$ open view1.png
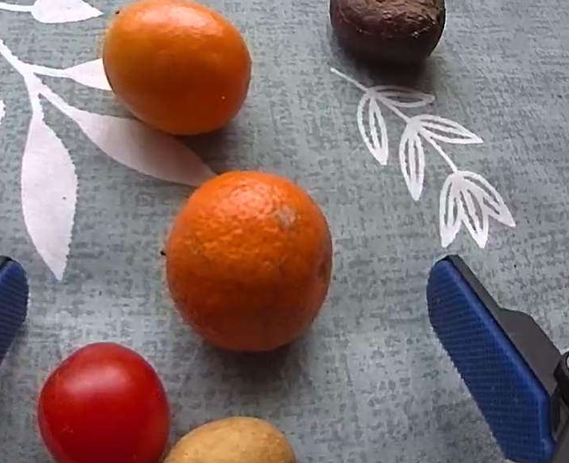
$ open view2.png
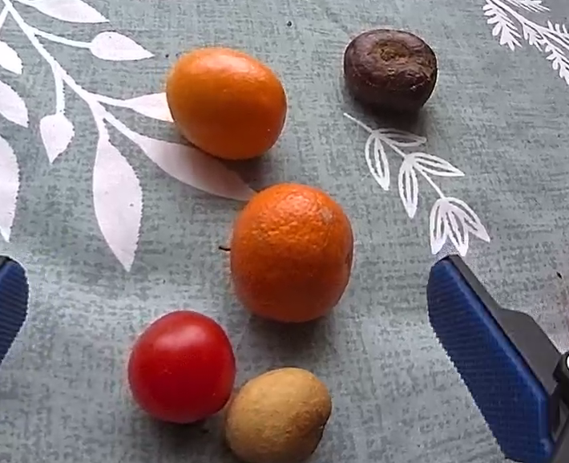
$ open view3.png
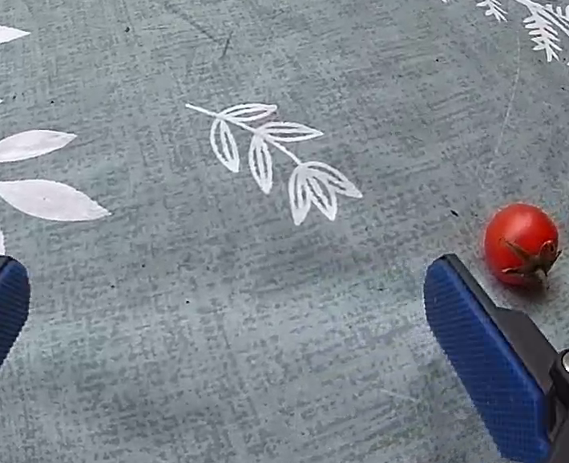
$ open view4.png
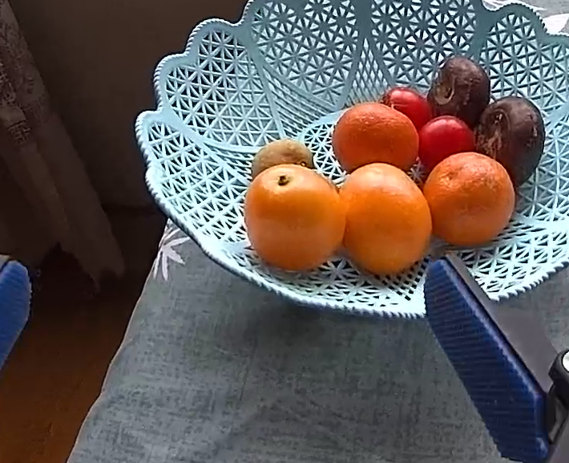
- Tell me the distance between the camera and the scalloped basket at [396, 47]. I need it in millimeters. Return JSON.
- {"result_mm": 271}
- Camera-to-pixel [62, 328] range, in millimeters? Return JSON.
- {"result_mm": 1087}
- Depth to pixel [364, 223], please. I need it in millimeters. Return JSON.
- {"result_mm": 186}
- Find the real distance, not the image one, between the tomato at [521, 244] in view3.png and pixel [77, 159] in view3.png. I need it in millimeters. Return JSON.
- {"result_mm": 165}
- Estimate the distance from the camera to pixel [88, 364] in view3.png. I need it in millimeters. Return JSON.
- {"result_mm": 140}
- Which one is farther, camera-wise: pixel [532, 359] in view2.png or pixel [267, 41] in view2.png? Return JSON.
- {"result": "pixel [267, 41] in view2.png"}
